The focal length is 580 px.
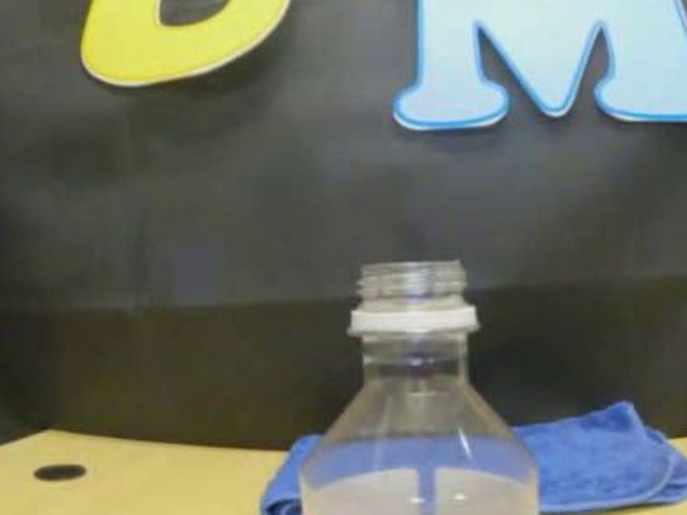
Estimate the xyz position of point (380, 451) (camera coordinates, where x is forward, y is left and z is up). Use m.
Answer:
(0.128, -0.008, -0.053)

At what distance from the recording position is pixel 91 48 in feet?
2.225

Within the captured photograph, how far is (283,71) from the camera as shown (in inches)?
24.78

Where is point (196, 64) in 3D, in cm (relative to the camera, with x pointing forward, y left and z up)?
(64.9, 18.6, 27.0)

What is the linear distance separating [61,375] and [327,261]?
15.90 inches

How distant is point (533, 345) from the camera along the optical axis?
55.6 cm

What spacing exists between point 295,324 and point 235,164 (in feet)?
0.705

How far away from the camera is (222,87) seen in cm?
64.3

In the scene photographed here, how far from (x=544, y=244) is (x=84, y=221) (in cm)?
54.4

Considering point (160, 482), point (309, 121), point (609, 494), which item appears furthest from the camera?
point (309, 121)

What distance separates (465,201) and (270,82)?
276 mm

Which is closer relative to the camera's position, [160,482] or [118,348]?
[160,482]

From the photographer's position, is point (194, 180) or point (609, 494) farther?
point (194, 180)

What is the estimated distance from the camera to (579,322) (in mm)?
547

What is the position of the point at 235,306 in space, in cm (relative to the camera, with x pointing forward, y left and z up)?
(62.0, 12.1, -6.0)

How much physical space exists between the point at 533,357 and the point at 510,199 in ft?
0.621

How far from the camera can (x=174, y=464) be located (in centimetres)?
58.0

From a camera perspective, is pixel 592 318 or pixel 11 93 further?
pixel 11 93

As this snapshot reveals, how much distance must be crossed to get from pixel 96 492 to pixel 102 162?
0.438m

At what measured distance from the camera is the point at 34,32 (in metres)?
0.710

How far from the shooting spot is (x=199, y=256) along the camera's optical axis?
62.9 cm

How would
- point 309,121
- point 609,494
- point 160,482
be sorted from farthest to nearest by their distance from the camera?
point 309,121 > point 160,482 > point 609,494

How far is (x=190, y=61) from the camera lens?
65.1cm
